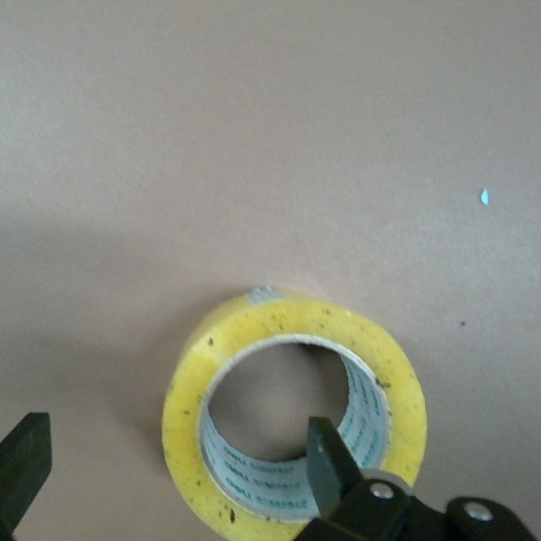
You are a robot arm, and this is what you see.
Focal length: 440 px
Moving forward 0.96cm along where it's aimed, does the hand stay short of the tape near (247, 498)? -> Yes
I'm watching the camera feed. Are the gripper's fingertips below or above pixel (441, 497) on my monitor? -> Above
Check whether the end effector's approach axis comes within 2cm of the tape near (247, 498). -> No
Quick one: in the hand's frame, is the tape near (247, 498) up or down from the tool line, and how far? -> 3.8cm down
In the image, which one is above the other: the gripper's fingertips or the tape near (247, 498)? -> The gripper's fingertips
